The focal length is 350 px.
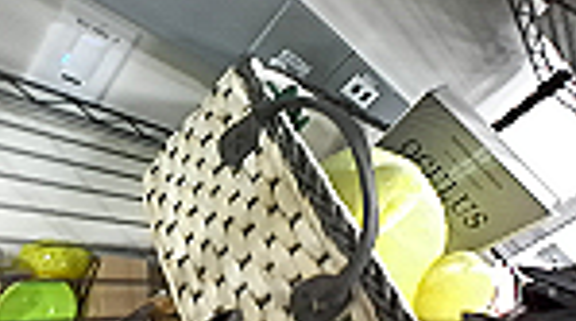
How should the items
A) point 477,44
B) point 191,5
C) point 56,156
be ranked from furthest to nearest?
point 477,44, point 56,156, point 191,5

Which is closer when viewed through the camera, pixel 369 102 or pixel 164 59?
pixel 164 59

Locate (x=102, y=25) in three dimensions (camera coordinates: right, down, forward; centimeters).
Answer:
(-21.1, -15.4, 39.7)

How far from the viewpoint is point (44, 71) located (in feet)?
1.338

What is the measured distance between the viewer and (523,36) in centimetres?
59.2

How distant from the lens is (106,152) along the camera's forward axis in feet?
1.739

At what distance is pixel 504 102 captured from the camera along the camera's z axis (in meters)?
0.818

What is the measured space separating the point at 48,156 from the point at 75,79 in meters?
0.146

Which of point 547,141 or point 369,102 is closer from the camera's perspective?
point 369,102

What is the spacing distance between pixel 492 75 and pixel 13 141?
0.858 m

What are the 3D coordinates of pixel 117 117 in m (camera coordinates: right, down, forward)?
(-0.235, -0.059, 0.479)

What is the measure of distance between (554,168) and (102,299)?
137.8 cm

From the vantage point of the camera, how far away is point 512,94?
2.640 ft

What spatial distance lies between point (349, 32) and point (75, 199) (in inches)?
20.06

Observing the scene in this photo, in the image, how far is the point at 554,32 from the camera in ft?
1.829

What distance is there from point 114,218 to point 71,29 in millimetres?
348

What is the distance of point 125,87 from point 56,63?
7.9cm

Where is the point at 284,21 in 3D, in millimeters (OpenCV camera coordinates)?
(-5, -169, 429)

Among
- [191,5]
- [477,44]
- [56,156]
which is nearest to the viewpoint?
[191,5]

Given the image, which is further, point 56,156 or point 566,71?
point 566,71

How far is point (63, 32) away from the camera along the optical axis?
0.389 metres

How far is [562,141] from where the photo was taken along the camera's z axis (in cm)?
104.3

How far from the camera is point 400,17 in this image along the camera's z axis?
0.546 metres
